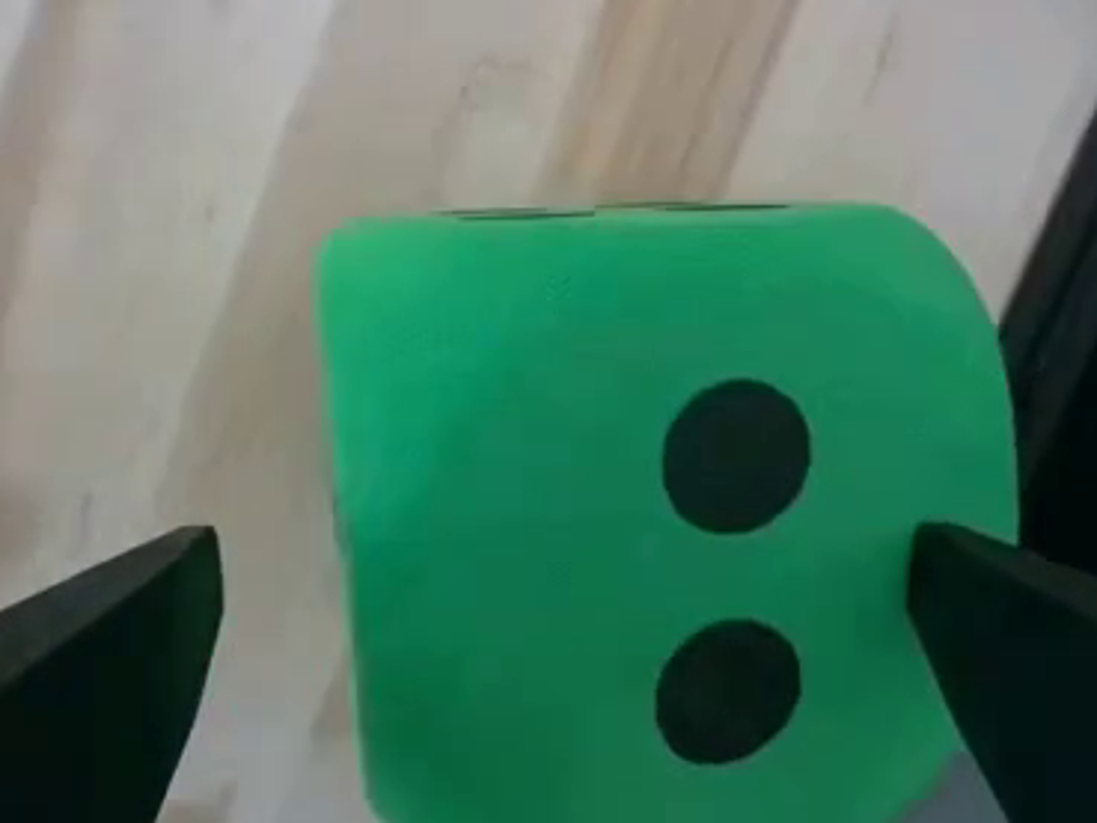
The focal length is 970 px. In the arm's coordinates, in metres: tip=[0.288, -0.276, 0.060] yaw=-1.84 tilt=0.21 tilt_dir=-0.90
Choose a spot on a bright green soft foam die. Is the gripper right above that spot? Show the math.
Bright green soft foam die: at (670, 399)
Going straight down, the gripper lands at: (573, 560)
Gap right in the picture ≈ 0.009 m
Gap up in the picture ≈ 0.019 m
Picture right, in the arm's axes = (cos(yaw), sin(yaw)) = (cos(-1.84), sin(-1.84)) = (-0.266, -0.964)
Picture up, in the arm's axes = (-sin(yaw), cos(yaw)) = (0.964, -0.266)
Move = gap right × picture right + gap up × picture up = 0.009 × (-0.266, -0.964) + 0.019 × (0.964, -0.266) = (0.016, -0.014) m
Target = tip + move = (0.288, -0.276) + (0.016, -0.014) = (0.304, -0.290) m
Length of the move = √(0.016² + (-0.014)²) = 0.021 m
Lined up (within 0.02 m)? 0.021 ≥ 0.02, so no
